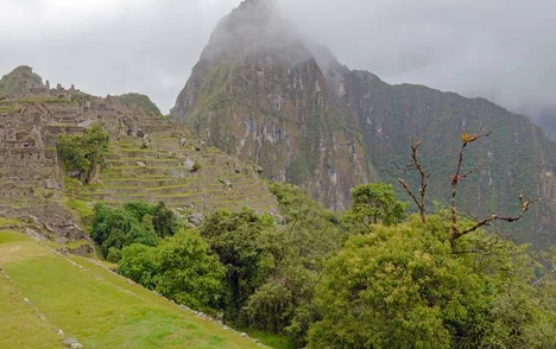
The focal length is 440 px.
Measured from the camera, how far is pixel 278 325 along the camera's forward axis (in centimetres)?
2697

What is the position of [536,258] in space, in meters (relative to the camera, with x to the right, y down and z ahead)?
(12.54, 4.06, 22.29)

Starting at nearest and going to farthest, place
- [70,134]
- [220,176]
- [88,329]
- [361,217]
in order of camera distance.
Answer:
[88,329] < [361,217] < [70,134] < [220,176]

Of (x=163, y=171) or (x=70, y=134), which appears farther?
(x=163, y=171)

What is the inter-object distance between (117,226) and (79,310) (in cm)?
2785

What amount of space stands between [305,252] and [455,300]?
54.1ft

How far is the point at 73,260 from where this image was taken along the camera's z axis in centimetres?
2100

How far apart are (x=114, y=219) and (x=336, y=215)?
45.5 meters

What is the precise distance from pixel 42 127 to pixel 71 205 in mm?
15260

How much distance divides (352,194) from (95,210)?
24.8m

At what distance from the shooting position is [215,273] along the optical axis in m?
25.6

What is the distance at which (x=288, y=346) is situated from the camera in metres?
24.9

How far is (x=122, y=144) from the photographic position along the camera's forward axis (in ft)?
229

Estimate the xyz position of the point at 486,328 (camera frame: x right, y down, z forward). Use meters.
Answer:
(8.08, 5.97, 17.83)

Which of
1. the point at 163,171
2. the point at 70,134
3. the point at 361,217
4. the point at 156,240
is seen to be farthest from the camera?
the point at 163,171

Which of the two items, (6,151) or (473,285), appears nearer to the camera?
(473,285)

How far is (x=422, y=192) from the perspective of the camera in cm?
2153

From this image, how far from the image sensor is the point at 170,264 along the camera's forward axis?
25.1 m

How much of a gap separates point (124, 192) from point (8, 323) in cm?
4412

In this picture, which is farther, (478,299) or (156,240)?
(156,240)

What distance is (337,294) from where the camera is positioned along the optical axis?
63.6 feet

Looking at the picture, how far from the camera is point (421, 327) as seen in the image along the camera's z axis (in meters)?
16.4

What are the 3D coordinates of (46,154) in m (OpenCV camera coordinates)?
(-25.93, -2.18, 48.69)
